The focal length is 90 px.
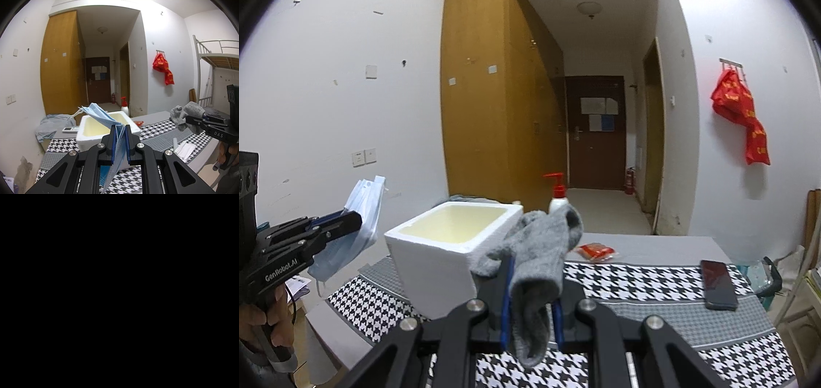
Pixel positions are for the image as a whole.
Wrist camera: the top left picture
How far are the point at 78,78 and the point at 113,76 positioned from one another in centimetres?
215.4

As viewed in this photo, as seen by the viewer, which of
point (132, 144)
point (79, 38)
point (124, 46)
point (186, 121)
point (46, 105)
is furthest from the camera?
point (124, 46)

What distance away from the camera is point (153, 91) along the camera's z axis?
1.563m

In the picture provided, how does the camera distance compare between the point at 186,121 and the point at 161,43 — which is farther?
the point at 161,43

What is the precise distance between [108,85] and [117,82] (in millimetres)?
680

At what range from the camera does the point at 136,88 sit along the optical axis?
6.493 ft

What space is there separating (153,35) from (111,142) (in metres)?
1.908

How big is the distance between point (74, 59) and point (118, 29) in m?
1.610

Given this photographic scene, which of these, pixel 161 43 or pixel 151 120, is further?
pixel 161 43

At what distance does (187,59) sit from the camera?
164.0cm

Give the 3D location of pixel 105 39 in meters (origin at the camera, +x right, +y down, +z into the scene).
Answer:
(-0.554, -2.378, 2.758)

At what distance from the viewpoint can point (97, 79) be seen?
377.0 centimetres

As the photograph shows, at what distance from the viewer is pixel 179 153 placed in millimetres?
292

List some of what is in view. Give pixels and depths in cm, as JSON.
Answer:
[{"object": "pale blue pleated face mask", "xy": [102, 116], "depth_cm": 13.5}, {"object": "open white foam box", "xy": [83, 137], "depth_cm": 21.5}]

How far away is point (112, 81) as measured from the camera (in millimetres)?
3962

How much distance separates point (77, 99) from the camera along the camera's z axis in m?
1.756

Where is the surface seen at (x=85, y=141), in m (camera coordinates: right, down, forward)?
(-0.085, 0.092, 0.202)

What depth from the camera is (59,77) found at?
1.185 metres
